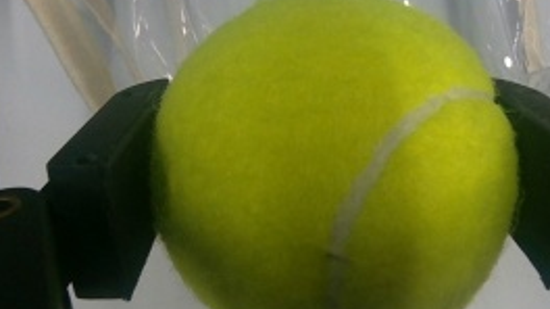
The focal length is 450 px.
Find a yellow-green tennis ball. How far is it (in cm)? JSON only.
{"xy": [336, 163], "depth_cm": 6.5}
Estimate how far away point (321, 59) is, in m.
0.071
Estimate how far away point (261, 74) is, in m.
0.072
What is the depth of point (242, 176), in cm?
6.7
